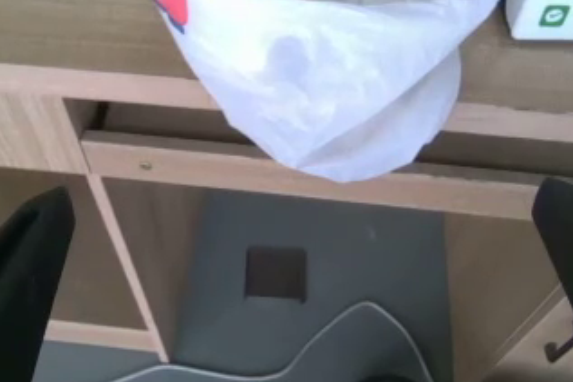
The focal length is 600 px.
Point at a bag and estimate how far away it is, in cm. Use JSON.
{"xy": [299, 38], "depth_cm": 33.8}
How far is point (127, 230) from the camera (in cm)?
69.4
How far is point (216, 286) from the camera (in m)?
1.117
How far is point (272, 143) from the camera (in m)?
0.361
